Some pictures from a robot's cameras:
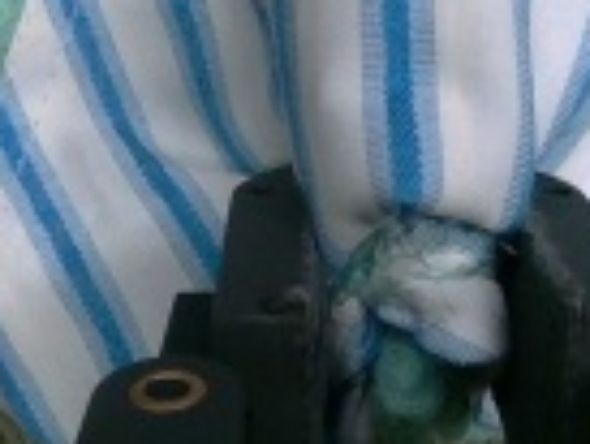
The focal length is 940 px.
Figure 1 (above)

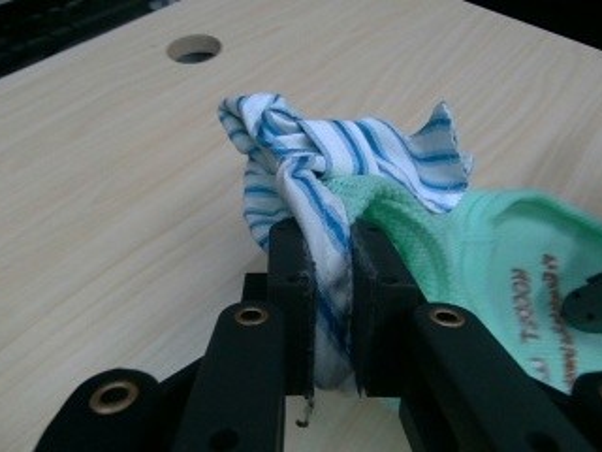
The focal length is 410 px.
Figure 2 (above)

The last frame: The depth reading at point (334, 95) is 33.0 centimeters.
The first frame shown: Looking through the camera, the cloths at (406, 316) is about 8.8 centimeters away.
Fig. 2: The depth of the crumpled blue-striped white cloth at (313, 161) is 11.7 centimeters.
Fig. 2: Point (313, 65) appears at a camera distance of 35.4 centimeters.
